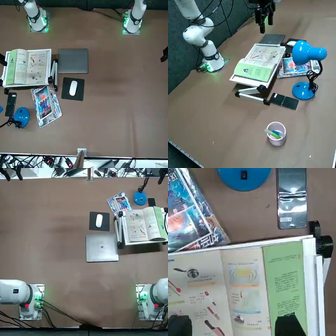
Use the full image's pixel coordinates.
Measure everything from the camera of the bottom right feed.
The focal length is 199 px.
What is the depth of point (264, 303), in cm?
40.1
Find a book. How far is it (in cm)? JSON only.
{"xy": [235, 292], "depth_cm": 40.8}
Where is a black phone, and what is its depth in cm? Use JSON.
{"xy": [293, 194], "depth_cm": 50.7}
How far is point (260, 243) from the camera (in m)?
0.419
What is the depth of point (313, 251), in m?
0.416
